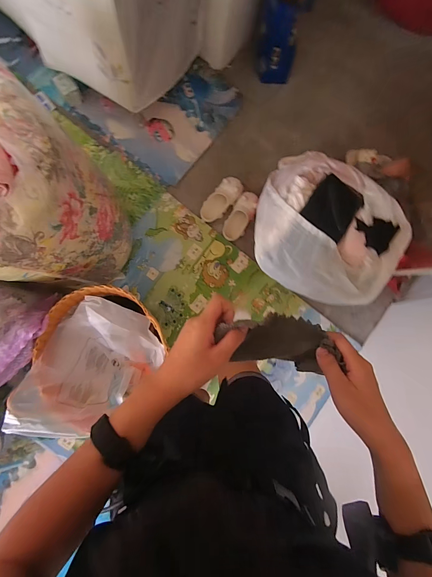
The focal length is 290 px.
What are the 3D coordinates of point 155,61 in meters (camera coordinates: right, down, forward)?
(-0.224, -0.844, 1.071)

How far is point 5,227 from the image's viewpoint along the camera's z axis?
2.112 feet

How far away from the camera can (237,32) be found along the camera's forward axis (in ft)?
4.054

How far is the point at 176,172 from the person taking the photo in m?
1.302

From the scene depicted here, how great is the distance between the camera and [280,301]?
1.322m

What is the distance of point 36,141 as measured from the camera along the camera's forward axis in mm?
643

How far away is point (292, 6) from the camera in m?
1.109

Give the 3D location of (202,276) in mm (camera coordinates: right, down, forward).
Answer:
(-62, -53, 1292)

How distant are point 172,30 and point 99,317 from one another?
41.20 inches

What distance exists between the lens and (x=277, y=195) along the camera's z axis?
0.994m

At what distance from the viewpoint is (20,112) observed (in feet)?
2.103

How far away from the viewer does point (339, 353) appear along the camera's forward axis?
359mm

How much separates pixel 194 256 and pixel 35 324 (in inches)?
26.43

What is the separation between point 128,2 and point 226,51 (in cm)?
63.2

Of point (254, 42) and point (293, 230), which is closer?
point (293, 230)

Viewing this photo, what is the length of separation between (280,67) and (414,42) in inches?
29.42

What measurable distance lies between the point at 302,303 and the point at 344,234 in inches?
16.19

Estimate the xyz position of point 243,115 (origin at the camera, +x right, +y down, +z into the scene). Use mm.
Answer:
(128, -805, 1347)

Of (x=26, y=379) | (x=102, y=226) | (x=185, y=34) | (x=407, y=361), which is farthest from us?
(x=407, y=361)

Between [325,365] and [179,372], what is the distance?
18.1 cm

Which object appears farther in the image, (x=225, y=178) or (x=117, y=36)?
(x=225, y=178)

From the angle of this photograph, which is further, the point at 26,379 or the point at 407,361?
the point at 407,361

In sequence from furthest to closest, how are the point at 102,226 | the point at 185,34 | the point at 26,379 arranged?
the point at 185,34 > the point at 102,226 > the point at 26,379
